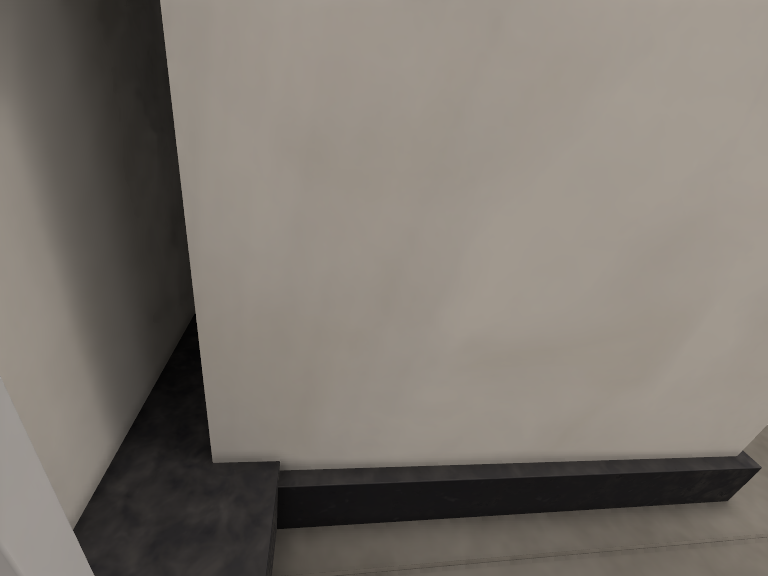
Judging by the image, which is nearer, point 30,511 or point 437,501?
point 30,511

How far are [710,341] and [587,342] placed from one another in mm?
274

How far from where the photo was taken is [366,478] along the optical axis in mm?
741

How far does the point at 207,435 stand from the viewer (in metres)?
0.74

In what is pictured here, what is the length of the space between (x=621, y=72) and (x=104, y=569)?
975mm

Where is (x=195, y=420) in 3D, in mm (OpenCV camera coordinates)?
(-399, 281, 763)

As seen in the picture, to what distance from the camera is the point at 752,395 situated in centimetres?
82.7

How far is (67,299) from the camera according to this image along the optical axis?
512 millimetres

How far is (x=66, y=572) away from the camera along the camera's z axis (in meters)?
0.25

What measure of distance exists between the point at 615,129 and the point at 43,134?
0.73 meters

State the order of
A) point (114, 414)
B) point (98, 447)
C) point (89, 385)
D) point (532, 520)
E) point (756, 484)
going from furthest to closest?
point (756, 484)
point (532, 520)
point (114, 414)
point (98, 447)
point (89, 385)

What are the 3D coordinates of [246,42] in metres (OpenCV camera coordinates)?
(-0.144, -0.257, 0.377)

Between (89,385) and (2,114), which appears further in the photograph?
(89,385)

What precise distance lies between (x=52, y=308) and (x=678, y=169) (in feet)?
2.92

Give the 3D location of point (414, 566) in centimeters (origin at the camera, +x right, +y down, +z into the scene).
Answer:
(6.3, 57.6, 74.5)

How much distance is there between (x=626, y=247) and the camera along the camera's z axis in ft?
1.88

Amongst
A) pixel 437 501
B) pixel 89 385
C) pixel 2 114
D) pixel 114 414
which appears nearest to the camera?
pixel 2 114

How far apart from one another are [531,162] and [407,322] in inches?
11.58

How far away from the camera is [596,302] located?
2.040 ft

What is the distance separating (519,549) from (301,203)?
879 mm

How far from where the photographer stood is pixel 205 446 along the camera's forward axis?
71.6 cm

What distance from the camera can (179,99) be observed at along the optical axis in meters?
0.39

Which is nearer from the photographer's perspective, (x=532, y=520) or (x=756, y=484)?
(x=532, y=520)
